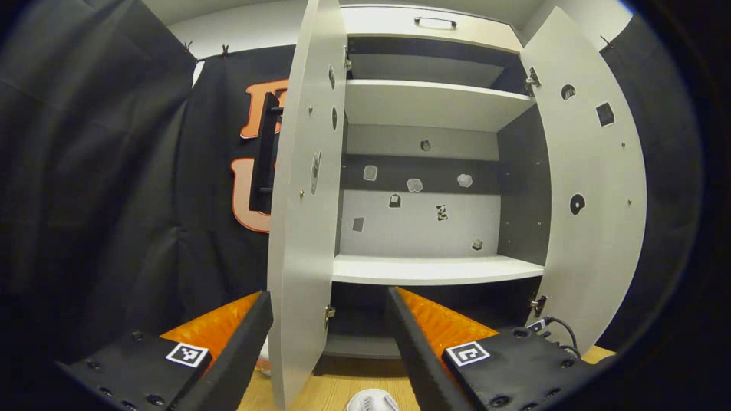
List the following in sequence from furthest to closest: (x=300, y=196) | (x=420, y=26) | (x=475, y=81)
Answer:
(x=475, y=81)
(x=420, y=26)
(x=300, y=196)

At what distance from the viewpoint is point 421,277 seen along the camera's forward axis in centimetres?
48.2

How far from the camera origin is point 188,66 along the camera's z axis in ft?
2.595

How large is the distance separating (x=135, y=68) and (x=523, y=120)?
1336 millimetres

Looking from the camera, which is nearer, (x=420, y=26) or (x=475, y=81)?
(x=420, y=26)

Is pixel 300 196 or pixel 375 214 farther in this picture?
pixel 375 214

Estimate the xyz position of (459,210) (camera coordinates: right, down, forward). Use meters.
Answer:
(0.302, 0.023, 0.745)

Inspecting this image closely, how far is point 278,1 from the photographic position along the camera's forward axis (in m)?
1.420

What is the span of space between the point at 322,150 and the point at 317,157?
24mm

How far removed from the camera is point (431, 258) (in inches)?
28.15

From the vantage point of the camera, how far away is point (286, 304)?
205 millimetres

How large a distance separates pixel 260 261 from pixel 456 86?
3.125 feet

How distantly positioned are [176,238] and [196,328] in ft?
3.076

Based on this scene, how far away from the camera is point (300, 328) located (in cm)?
25.5

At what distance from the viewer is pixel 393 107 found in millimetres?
621

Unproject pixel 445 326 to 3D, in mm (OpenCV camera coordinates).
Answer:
(42, 69, 106)

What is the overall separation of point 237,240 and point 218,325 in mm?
919

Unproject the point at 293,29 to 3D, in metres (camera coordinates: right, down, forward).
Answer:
(-0.514, -1.576, 1.405)

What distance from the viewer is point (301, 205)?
234 mm

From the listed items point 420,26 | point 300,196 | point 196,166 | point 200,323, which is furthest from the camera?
point 196,166

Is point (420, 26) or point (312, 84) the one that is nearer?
point (312, 84)

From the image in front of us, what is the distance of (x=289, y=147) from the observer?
20.0cm

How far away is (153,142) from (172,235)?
430 millimetres
